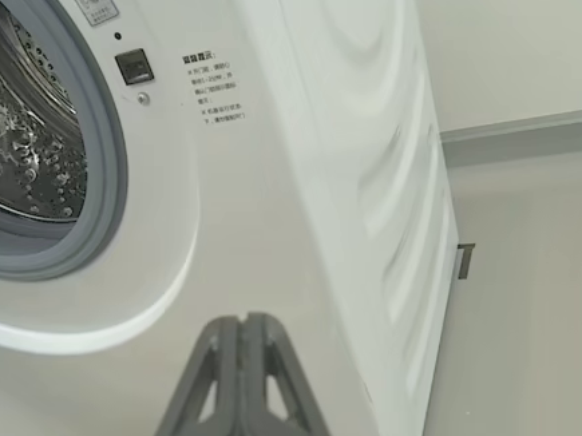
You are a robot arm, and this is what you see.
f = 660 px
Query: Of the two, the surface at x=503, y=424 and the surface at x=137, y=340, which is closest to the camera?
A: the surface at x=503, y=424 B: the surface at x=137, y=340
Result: B
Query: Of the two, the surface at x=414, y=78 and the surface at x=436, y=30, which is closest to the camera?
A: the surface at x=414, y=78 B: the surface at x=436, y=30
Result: A
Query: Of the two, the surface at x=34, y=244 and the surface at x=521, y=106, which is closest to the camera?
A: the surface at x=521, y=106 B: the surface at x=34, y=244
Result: B
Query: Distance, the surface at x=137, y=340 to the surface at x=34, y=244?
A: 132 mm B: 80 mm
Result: A
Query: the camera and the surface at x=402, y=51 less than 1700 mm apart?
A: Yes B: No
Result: A
